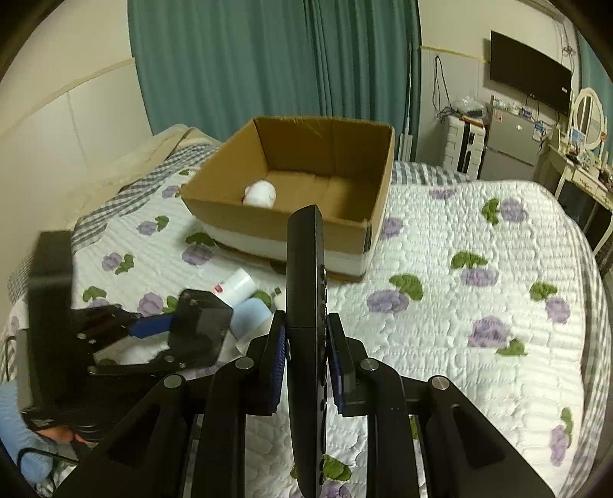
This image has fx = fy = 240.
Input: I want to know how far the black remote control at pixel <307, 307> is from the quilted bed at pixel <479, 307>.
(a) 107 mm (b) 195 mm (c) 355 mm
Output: b
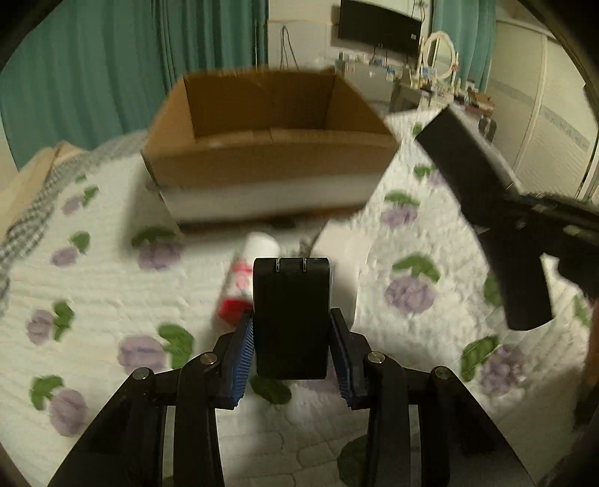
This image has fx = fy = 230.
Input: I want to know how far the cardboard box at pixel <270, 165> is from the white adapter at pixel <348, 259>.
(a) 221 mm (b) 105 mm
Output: b
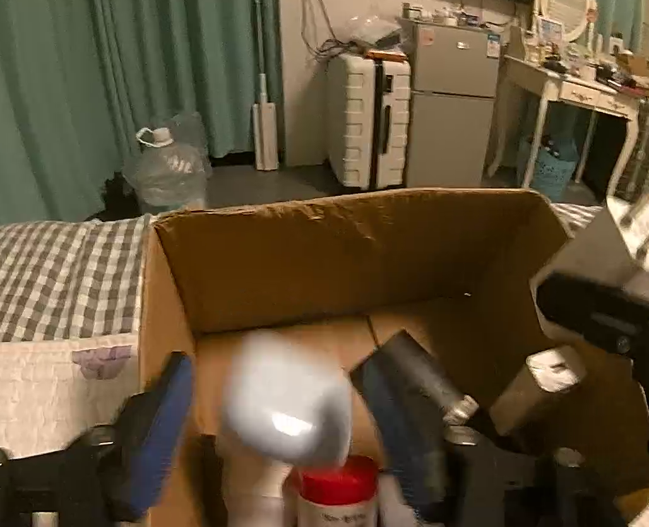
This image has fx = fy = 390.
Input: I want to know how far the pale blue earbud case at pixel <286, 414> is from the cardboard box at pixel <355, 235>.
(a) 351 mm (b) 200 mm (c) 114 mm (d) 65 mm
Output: c
